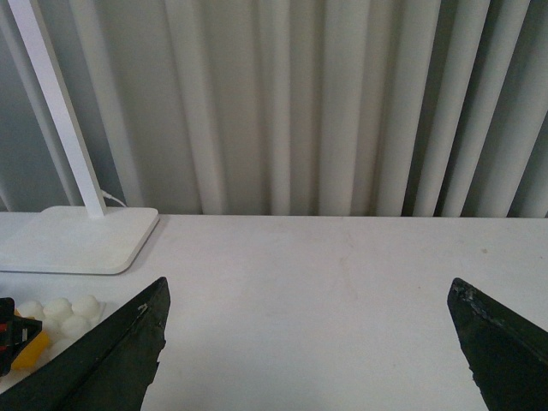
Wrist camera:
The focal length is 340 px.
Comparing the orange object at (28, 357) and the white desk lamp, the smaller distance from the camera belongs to the orange object.
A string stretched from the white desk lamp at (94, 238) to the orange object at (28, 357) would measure 23.5 centimetres.
